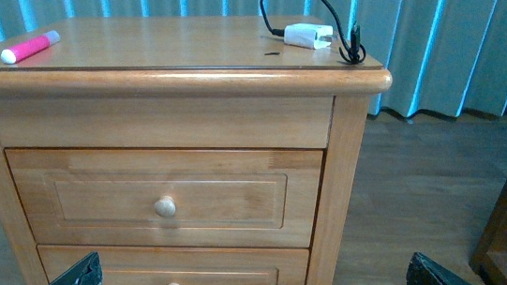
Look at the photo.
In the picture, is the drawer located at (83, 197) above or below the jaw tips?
Above

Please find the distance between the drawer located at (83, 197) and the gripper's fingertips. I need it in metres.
0.405 m

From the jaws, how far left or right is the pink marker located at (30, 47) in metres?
Left 0.225 m

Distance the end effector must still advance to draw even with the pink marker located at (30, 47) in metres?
0.369 m

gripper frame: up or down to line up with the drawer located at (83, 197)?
Down

